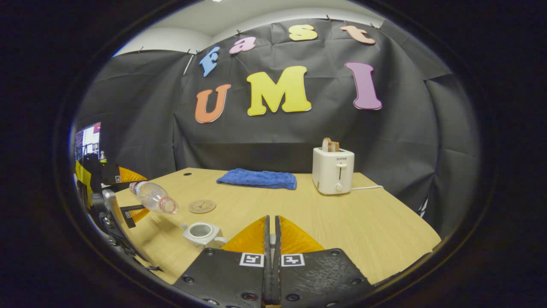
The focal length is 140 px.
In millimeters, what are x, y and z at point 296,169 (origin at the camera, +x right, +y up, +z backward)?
(113, -69, -708)

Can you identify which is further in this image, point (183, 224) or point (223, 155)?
point (223, 155)

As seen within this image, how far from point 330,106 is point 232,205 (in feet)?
2.031

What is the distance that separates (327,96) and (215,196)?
0.700 meters

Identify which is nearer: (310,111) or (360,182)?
(360,182)

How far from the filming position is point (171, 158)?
90.5 cm

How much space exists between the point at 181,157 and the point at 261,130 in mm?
758

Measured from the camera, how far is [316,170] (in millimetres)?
525

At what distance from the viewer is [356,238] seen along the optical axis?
0.202 m

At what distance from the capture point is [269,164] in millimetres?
740

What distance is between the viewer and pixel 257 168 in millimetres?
766

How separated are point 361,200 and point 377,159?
12.79 inches

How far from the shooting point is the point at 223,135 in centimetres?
79.0

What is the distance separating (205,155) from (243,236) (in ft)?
2.918

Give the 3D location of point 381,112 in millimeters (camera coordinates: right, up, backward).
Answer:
(503, 242, -464)

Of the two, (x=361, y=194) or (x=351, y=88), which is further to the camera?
(x=351, y=88)

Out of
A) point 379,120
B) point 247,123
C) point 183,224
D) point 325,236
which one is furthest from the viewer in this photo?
point 247,123

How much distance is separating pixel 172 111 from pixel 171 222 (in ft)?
3.559

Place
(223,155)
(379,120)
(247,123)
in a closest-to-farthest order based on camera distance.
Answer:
(379,120)
(247,123)
(223,155)

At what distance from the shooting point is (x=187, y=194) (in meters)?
0.450

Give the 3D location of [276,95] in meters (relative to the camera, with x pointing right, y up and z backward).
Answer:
(0.010, 0.375, -0.663)

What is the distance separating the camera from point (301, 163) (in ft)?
2.269

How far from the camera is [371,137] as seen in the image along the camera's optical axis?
1.739 feet
